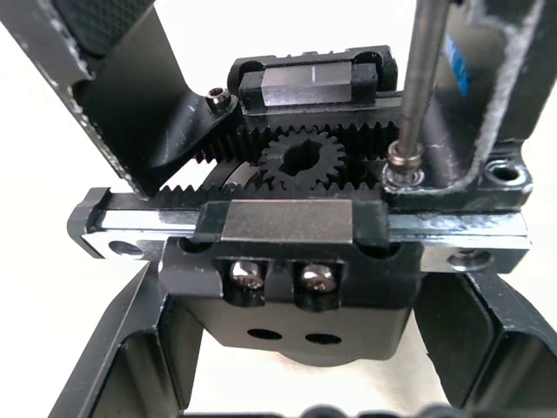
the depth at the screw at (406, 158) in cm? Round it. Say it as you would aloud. Six centimetres.
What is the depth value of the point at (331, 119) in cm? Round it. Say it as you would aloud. Eight centimetres.
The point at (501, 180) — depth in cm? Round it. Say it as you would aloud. Six centimetres.
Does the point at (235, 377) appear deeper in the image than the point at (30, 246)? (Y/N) N.
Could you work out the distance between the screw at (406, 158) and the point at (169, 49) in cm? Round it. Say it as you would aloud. Five centimetres.
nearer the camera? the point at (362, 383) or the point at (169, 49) The point at (169, 49).
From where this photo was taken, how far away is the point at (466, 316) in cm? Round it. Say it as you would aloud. Seven centimetres.
